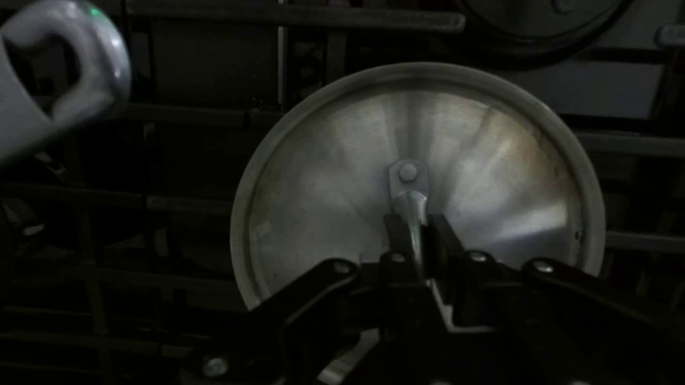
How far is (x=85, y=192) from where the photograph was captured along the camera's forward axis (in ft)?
0.760

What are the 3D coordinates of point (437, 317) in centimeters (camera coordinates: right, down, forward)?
(2.2, 2.9, 9.1)

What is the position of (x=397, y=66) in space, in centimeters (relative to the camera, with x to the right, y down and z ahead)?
(2.5, -6.1, 18.6)

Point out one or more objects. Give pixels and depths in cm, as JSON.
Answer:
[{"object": "grate", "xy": [321, 17], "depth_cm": 18.7}]

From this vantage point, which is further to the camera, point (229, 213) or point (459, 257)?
point (229, 213)

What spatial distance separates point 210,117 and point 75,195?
99 mm

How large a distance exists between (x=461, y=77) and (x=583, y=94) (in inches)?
3.42

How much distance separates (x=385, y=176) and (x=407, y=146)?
0.018 m

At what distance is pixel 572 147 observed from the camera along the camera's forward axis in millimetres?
182

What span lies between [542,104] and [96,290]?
0.283 m

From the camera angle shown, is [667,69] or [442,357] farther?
[667,69]

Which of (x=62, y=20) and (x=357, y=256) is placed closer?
(x=62, y=20)

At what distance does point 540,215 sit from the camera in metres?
0.192

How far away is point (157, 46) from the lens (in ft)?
0.729

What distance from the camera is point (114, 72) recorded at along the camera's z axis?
9.5 centimetres

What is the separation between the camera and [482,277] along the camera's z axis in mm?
112

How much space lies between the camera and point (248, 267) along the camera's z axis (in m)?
0.210

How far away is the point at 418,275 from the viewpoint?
115 mm
